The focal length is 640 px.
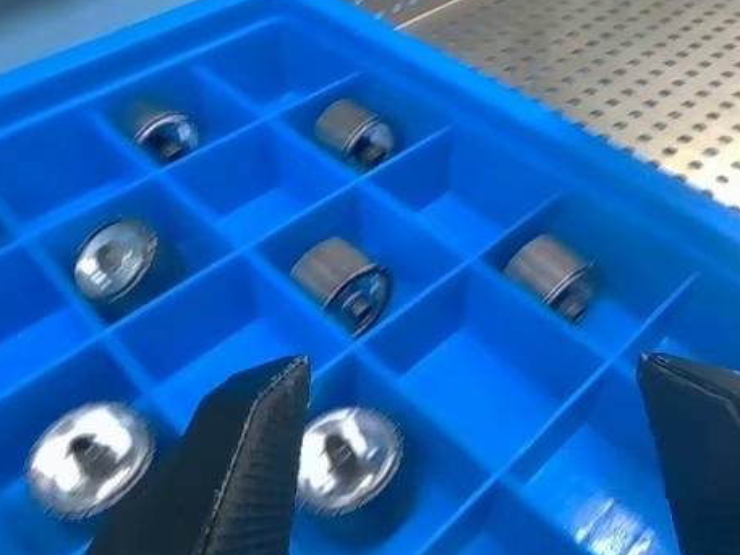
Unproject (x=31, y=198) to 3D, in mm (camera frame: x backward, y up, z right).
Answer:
(-269, 32, -138)

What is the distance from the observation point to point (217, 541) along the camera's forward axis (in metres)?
0.062

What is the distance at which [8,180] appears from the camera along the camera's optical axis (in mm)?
263

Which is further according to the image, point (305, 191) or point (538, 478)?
point (305, 191)

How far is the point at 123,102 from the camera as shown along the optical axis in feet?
0.937

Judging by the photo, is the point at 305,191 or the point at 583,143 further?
the point at 305,191

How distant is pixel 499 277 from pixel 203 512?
0.157 m

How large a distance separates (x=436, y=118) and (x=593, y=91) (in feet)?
0.473

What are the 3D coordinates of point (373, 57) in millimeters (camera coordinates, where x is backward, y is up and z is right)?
(-282, 95, 2)

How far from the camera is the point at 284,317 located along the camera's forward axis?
0.222 m

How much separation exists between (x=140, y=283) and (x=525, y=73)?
25.8 cm

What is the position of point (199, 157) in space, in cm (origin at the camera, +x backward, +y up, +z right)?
(-26.1, 4.8, -6.7)

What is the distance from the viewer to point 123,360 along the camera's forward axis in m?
0.198

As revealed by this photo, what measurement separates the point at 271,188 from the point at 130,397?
115 millimetres

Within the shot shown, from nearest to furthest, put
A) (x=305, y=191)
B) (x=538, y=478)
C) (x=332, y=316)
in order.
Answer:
1. (x=538, y=478)
2. (x=332, y=316)
3. (x=305, y=191)

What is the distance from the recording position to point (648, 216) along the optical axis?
21.2 centimetres

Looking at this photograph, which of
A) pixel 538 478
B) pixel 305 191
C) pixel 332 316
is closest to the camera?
pixel 538 478

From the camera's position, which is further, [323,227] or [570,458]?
[323,227]

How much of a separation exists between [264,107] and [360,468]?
21.0 centimetres

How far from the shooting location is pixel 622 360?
19.2 centimetres

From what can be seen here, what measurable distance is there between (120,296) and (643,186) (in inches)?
7.27

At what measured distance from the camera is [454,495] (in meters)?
0.187

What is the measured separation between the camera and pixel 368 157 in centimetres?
27.9
